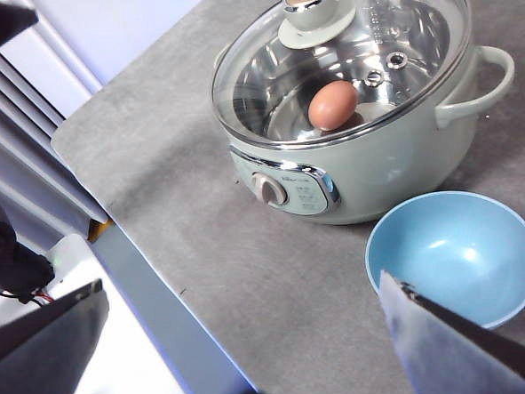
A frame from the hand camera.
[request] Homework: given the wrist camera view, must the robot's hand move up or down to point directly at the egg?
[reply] up
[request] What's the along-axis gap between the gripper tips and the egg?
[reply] 30 cm
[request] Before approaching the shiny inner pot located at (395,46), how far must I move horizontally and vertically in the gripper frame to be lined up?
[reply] 15 cm right / 8 cm up
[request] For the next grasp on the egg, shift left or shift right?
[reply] right
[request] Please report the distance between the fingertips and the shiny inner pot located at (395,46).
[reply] 38 cm
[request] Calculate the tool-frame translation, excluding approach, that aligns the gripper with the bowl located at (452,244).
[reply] 18 cm right / 8 cm down
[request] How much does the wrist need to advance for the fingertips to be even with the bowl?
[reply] 20 cm
